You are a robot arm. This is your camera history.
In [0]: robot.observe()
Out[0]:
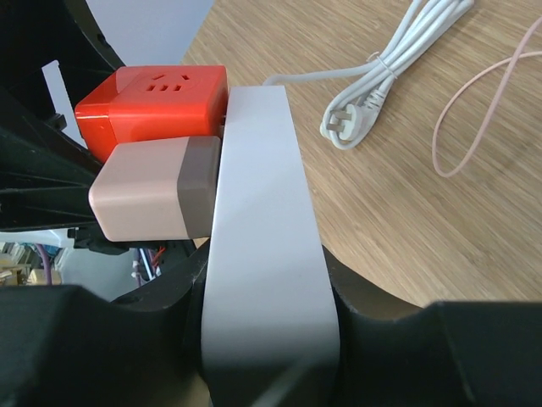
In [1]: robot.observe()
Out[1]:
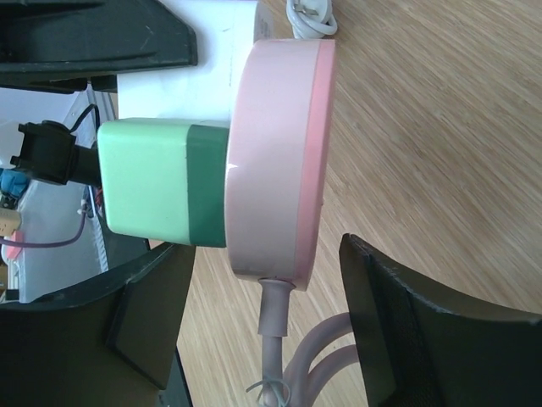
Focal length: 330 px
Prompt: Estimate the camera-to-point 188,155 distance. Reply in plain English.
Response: Somewhere near 105 millimetres.

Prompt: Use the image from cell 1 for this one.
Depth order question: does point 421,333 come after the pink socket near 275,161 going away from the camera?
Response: Nope.

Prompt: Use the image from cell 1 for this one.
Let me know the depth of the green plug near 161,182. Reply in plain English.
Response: Depth: 110 millimetres.

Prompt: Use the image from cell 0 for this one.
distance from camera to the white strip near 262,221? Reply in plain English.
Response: The camera is 94 millimetres from the white strip near 262,221.

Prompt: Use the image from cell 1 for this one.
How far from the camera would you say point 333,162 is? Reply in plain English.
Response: Estimated at 307 millimetres.

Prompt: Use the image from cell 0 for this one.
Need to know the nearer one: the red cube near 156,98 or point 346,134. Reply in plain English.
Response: Going with the red cube near 156,98.

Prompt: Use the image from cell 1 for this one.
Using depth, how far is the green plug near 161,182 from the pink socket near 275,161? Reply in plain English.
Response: My estimate is 40 millimetres.

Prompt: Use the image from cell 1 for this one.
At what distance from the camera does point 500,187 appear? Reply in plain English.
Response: 221 millimetres from the camera.

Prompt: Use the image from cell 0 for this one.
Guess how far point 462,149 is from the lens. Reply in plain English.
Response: I'd estimate 282 millimetres.

